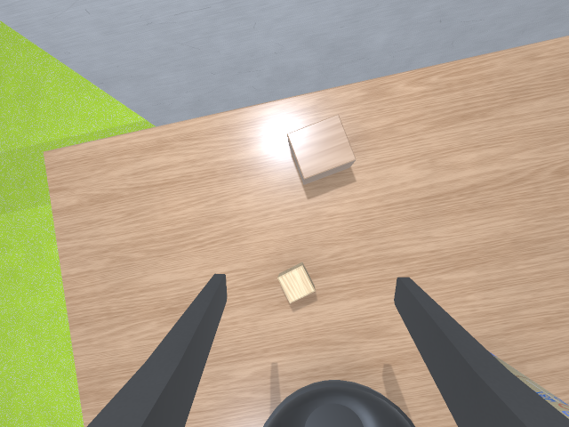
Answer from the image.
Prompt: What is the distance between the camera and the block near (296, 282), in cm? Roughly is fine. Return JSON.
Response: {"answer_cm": 28}

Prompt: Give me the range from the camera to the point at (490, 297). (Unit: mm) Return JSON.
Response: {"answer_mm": 291}

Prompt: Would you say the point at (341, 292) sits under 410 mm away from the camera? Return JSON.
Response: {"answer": true}

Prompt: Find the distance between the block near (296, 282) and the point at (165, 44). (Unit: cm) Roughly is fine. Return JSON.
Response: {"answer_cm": 38}

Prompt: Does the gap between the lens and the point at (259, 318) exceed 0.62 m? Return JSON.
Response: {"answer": false}

